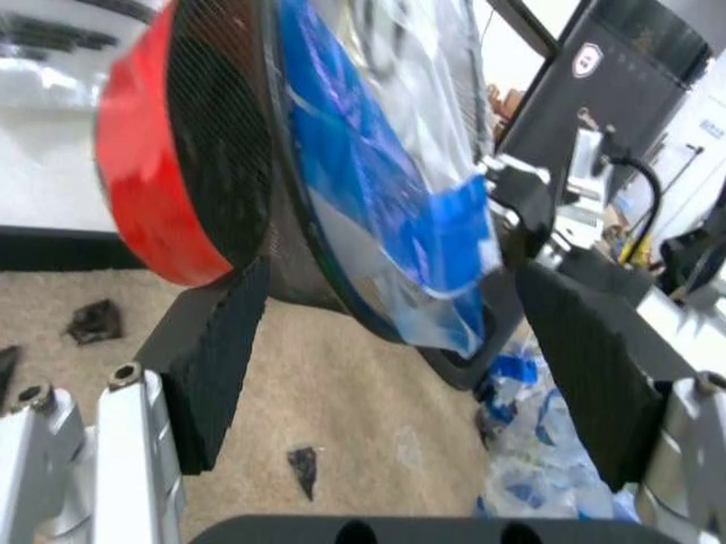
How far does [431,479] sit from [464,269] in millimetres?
544

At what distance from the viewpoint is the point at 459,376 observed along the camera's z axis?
2.695 feet

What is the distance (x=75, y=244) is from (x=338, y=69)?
1.652 feet

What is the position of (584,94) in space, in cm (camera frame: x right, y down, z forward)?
(38.6, -23.4, 63.4)

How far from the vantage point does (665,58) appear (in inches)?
22.39

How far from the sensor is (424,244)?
0.167m

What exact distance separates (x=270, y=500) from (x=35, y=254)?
0.380 meters

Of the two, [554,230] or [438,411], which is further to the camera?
[438,411]

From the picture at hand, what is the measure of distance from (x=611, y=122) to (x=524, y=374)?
45.1 centimetres

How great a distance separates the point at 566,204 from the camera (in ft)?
0.884

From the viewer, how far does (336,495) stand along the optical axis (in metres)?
0.526

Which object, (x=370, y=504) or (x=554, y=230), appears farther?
(x=370, y=504)

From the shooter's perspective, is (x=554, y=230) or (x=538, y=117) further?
(x=538, y=117)

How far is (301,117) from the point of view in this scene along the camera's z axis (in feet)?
0.487

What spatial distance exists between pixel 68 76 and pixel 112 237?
0.180 meters

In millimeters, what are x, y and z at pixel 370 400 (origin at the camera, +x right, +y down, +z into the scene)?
(17, 173, 676)

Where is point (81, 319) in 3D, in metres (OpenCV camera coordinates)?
(-0.363, 0.043, 0.473)

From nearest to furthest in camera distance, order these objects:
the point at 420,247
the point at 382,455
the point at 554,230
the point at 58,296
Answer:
the point at 420,247, the point at 554,230, the point at 58,296, the point at 382,455

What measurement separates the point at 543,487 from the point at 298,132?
697 mm

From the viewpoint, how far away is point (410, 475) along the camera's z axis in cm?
62.0

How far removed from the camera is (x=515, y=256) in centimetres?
28.6

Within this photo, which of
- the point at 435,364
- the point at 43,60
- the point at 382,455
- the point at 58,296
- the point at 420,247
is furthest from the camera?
the point at 435,364

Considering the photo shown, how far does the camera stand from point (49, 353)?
43.3 centimetres
